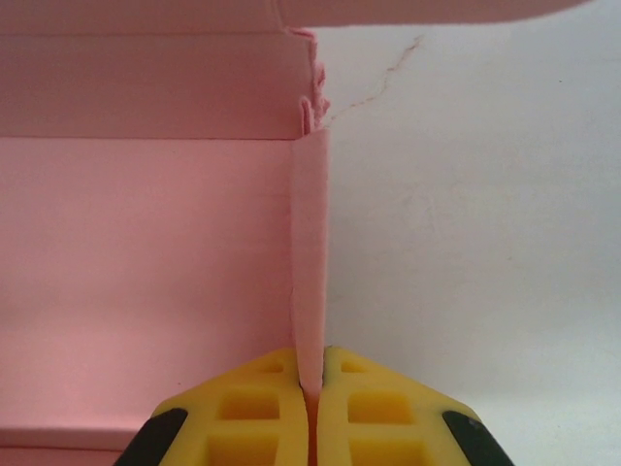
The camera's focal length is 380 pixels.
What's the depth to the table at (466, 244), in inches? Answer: 5.0
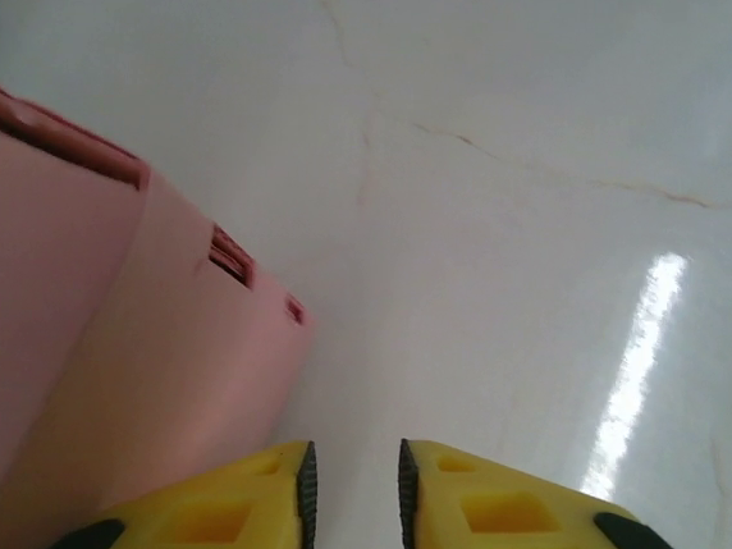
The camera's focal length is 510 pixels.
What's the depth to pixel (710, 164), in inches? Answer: 6.9
